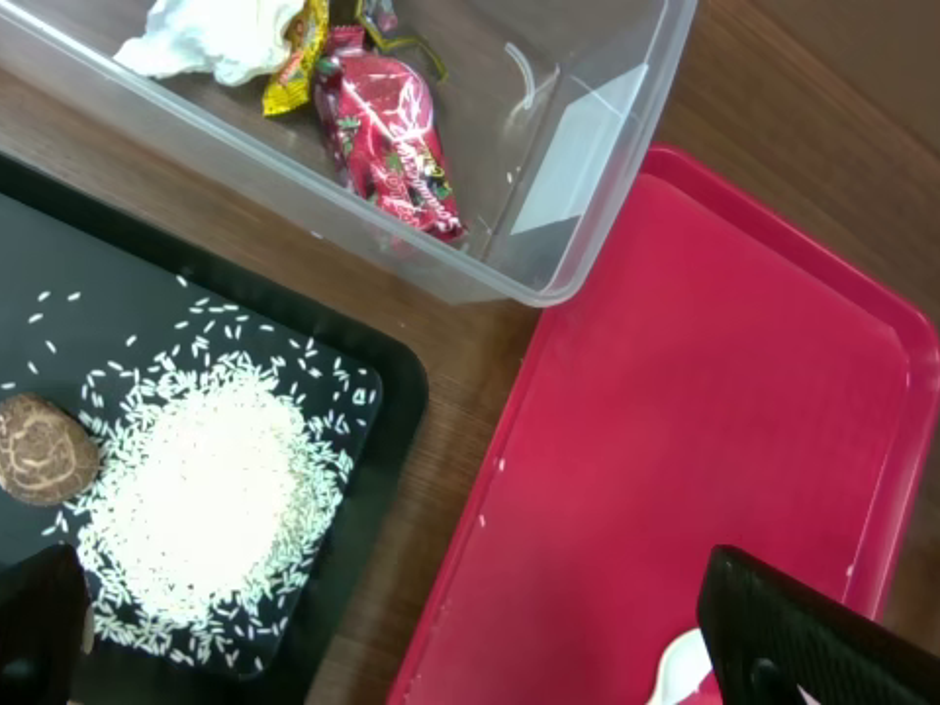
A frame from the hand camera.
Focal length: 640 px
Prompt: How far apart sideways are the gripper tips and the red snack wrapper, and in what direction?
Response: Approximately 1.2 centimetres to the left.

Prompt: By how much should the gripper move forward to bring its tips level with the red snack wrapper?
Response: The red snack wrapper is 25.0 centimetres ahead.

Prompt: If I wanted my jaws lined up with the white tissue, how far would I slide sideways?
Response: That's 8.6 centimetres to the left.

